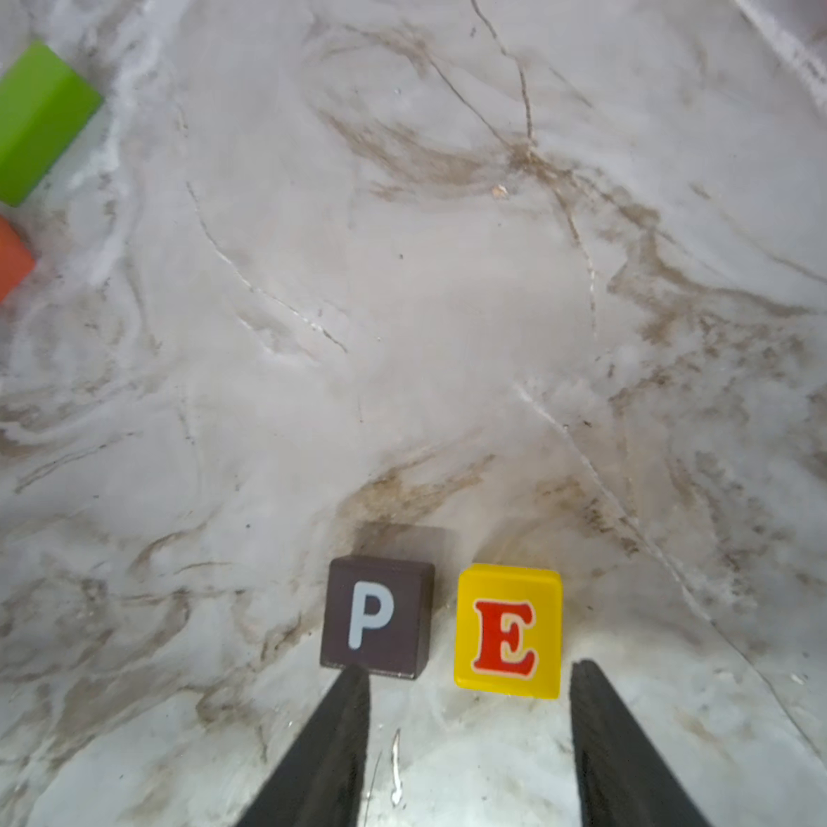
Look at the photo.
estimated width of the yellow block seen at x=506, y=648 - 2.8 cm
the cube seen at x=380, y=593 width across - 3.2 cm
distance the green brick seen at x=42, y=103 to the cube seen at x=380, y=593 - 23.0 cm
